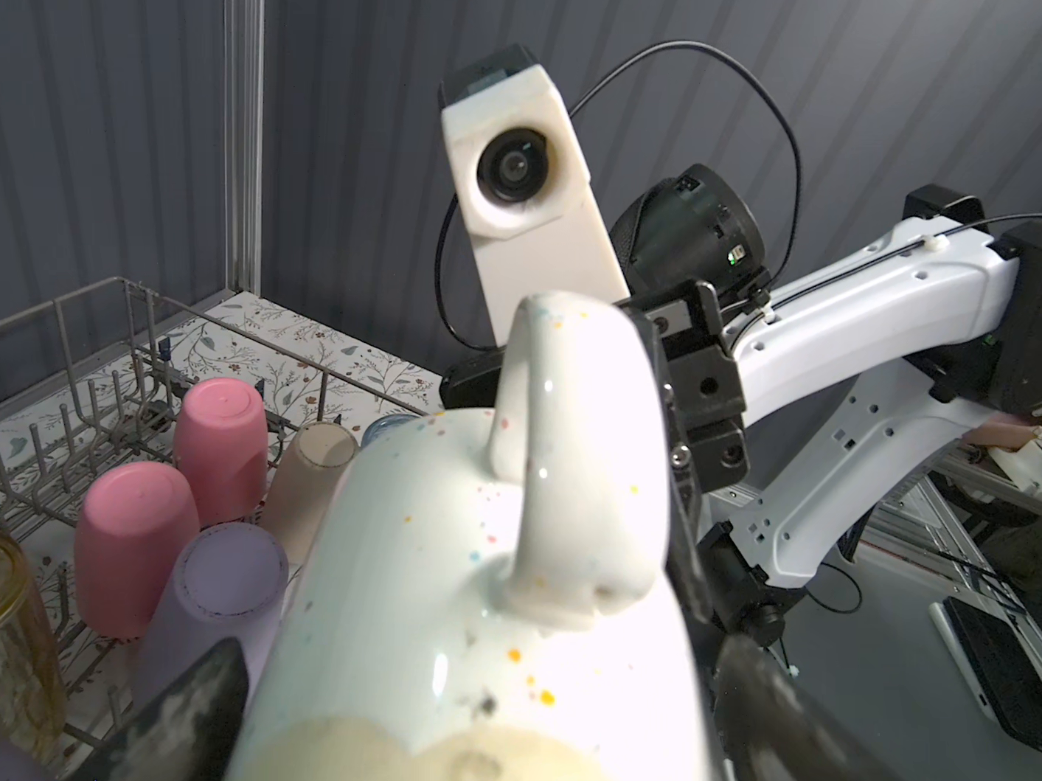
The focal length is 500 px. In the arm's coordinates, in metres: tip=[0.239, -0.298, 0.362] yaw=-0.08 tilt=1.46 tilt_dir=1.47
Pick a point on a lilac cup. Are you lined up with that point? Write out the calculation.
Lilac cup: at (223, 595)
Going straight down, the gripper lands at: (478, 669)
Error right in the image ~ -0.103 m
Error up in the image ~ 0.119 m
Image right, in the arm's axes = (cos(yaw), sin(yaw)) = (cos(-0.08), sin(-0.08)) = (0.997, -0.080)
Image up, in the arm's axes = (-sin(yaw), cos(yaw)) = (0.080, 0.997)
Move = error right * image right + error up * image up = -0.103 * (0.997, -0.080) + 0.119 * (0.080, 0.997) = (-0.093, 0.127) m
Target = tip + move = (0.239, -0.298) + (-0.093, 0.127) = (0.146, -0.171) m
Distance to move = sqrt((-0.093)**2 + 0.127**2) = 0.157 m
Lined up (within 0.02 m)? 0.157 >= 0.02, so no
